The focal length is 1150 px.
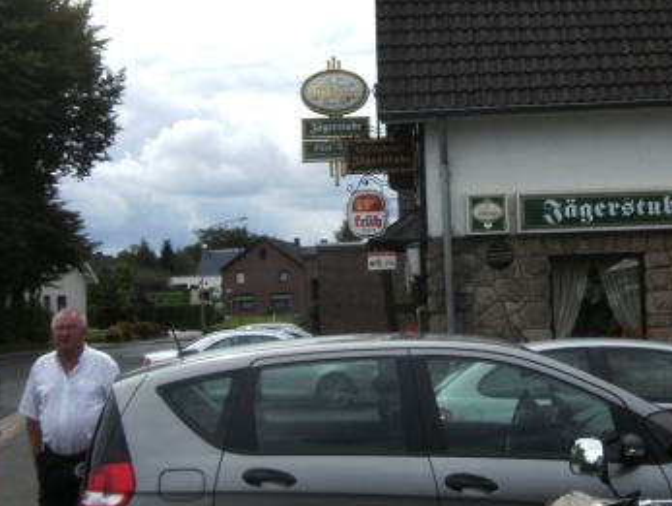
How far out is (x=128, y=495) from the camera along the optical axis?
511 centimetres

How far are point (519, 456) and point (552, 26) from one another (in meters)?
11.2

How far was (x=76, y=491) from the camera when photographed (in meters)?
6.84

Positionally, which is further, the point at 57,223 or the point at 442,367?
the point at 57,223

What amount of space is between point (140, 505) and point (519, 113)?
1023 cm

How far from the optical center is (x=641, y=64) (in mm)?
14750

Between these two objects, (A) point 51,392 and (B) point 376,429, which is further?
(A) point 51,392

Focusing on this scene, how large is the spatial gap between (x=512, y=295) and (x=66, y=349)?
27.8 ft

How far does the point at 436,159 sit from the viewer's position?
48.2ft

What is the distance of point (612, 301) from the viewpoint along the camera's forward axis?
14.7 m

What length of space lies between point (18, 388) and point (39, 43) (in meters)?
23.8

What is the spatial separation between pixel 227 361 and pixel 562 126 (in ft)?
33.0

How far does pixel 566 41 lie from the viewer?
1515 cm

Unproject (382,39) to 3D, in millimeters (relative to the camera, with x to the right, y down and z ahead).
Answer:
(623, -2849, 15321)

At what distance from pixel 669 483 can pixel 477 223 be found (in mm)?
9516

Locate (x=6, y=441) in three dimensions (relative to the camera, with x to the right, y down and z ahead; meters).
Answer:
(-4.59, 2.62, 16.52)

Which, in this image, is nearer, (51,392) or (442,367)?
(442,367)

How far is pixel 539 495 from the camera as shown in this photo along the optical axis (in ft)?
16.6

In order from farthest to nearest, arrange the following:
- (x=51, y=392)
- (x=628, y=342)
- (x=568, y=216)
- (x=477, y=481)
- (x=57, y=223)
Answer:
(x=57, y=223) > (x=568, y=216) > (x=628, y=342) > (x=51, y=392) > (x=477, y=481)

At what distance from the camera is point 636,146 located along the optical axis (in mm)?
14632

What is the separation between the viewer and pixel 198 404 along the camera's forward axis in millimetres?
5296

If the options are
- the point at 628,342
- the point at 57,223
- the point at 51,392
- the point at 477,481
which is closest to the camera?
the point at 477,481

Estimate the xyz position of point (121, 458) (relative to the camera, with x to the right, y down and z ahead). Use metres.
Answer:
(-0.95, 0.91, 5.21)
